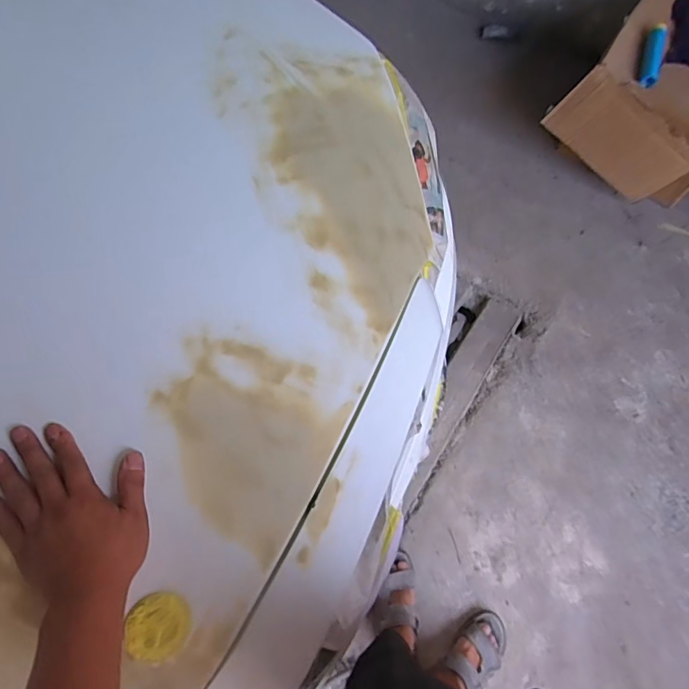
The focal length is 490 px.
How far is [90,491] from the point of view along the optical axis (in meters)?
0.417

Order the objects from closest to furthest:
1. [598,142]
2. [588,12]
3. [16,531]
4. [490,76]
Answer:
[16,531]
[598,142]
[588,12]
[490,76]

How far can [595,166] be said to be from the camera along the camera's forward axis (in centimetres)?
152.0

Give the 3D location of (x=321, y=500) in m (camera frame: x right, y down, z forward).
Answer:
(-0.026, 0.177, 0.550)

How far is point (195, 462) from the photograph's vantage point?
47.0 centimetres

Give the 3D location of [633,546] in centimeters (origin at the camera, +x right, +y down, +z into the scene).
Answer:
(72.7, 50.8, 122.1)

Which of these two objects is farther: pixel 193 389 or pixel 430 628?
pixel 430 628

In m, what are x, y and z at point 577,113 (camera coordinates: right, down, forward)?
(0.679, -0.675, 1.417)

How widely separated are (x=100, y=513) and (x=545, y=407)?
1.212m

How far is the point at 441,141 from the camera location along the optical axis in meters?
1.736

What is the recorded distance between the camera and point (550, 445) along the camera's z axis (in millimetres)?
1311

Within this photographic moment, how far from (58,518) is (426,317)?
1.633 feet

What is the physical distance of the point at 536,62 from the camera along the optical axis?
184.1 cm

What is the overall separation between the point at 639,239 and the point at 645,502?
81.9 centimetres

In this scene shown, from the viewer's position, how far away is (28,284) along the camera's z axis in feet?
1.581

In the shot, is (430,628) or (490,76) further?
(490,76)

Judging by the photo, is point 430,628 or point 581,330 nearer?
point 430,628

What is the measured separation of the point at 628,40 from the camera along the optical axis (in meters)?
1.331

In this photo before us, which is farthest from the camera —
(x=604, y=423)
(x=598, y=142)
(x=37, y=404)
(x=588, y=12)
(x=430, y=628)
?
(x=588, y=12)

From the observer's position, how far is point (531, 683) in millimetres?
1110

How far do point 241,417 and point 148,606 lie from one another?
0.182 m

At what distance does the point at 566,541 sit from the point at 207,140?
1.217 m

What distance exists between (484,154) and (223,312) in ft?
4.807
